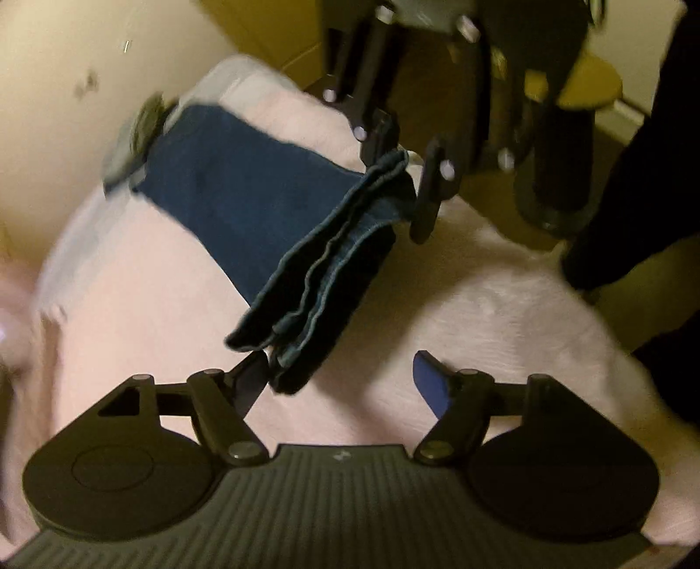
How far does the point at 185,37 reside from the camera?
1282mm

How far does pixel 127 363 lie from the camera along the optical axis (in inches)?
13.07

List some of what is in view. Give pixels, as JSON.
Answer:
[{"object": "cream wall", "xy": [66, 110]}]

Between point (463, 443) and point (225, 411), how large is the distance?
60 millimetres

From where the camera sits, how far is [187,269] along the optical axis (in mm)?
332

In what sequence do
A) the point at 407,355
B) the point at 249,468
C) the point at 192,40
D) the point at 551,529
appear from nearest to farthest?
the point at 551,529 < the point at 249,468 < the point at 407,355 < the point at 192,40

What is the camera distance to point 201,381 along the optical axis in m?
0.090

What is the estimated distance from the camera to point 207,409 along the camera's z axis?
0.249 ft

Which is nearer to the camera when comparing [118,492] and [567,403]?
[118,492]

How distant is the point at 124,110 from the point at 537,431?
7.528 ft

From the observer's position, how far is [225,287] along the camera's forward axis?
0.910 ft

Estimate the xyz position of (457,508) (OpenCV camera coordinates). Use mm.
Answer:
(19, 39, 46)

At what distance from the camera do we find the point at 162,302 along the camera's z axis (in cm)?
33.3

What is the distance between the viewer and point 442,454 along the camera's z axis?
6.1 centimetres

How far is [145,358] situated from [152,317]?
0.167ft

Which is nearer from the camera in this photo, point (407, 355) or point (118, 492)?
point (118, 492)

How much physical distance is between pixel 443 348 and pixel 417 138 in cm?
129.3

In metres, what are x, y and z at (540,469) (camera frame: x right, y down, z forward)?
(0.039, 0.038, 0.051)
